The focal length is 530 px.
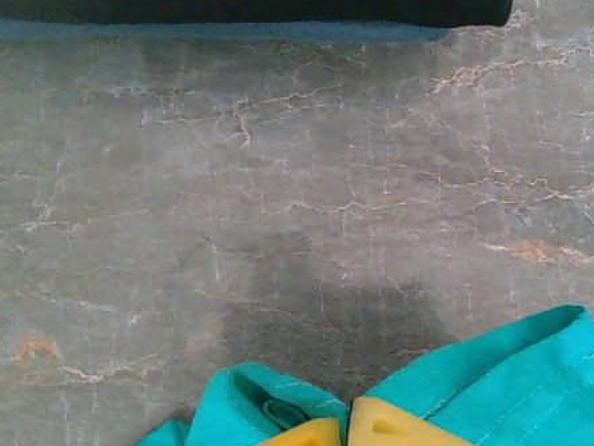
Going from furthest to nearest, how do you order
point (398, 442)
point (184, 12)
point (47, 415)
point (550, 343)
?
point (47, 415), point (184, 12), point (550, 343), point (398, 442)

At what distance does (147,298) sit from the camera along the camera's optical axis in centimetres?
24.7

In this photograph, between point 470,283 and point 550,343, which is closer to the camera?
point 550,343

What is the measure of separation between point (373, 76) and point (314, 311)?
11.8 cm

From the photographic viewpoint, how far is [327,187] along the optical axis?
0.253m

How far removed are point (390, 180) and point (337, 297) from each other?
0.062m

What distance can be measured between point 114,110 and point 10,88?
47mm

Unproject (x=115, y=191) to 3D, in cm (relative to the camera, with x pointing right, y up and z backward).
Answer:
(-8.3, 1.4, -25.0)

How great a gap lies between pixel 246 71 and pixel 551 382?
0.619ft

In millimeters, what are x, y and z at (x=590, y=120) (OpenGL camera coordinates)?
(151, 53, -259)

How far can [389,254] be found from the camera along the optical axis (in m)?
0.252

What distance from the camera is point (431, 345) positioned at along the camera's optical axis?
0.250 metres

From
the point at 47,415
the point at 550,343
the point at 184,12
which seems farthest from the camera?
the point at 47,415

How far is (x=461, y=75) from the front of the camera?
25.8cm

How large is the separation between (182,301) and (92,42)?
0.128m

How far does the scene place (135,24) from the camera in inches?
7.67

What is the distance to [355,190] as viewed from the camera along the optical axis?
0.831 ft

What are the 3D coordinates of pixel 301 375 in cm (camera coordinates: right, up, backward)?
(0.2, -7.2, -24.7)

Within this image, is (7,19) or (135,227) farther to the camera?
(135,227)

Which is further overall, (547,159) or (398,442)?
(547,159)

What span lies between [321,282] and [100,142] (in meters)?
0.121

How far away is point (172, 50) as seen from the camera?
254 millimetres

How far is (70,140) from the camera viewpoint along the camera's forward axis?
25.1 centimetres
